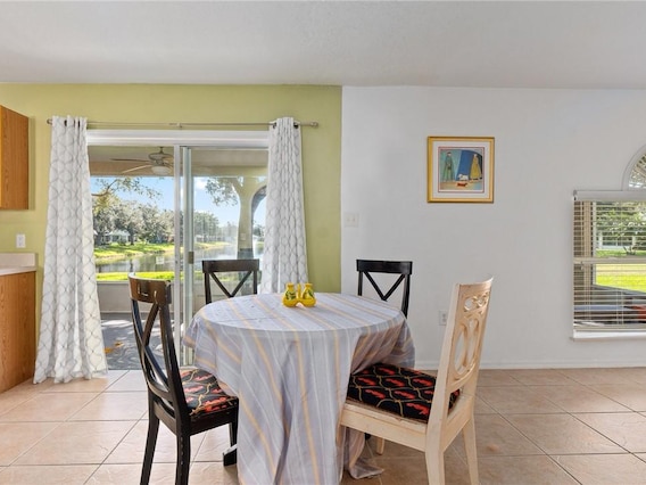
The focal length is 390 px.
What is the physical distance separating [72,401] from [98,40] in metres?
2.45

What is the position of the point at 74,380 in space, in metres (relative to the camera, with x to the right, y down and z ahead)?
(-1.97, 1.09, 3.03)

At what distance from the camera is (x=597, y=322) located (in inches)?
142

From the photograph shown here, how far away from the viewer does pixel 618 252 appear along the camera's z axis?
11.8 ft

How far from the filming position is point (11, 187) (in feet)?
9.91

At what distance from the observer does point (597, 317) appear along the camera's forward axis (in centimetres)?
360

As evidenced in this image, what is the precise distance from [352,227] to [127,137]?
2.04 meters

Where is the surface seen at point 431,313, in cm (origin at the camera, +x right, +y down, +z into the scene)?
(94, 62, 345)

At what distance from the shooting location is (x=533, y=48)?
2731 millimetres

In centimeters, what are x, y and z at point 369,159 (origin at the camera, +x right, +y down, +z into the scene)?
(39, -71, 340)

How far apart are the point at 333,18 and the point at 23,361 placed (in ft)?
11.2

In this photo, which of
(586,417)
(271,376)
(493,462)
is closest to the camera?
(271,376)

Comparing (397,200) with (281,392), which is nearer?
(281,392)

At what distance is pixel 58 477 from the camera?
1842mm

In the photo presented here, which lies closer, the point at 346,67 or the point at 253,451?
the point at 253,451

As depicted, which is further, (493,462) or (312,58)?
(312,58)

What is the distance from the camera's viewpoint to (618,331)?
3.62 metres

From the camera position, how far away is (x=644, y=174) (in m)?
3.60

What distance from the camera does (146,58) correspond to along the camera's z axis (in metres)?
2.78

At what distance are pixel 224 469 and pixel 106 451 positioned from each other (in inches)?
26.9

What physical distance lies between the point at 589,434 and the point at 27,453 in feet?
10.3

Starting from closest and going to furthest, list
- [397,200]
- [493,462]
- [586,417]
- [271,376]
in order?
1. [271,376]
2. [493,462]
3. [586,417]
4. [397,200]

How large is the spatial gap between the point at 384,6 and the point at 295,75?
1090 millimetres
